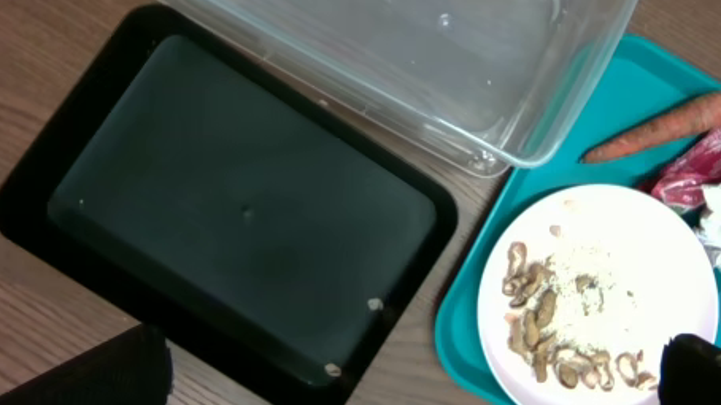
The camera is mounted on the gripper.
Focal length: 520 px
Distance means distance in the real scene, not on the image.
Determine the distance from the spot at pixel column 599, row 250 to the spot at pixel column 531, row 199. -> 65mm
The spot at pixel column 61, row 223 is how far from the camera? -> That's 399mm.
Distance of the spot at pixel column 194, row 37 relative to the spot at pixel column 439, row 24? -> The distance is about 185mm.
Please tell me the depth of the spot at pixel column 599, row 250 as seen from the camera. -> Close to 384mm.
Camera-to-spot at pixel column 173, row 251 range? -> That's 397mm.
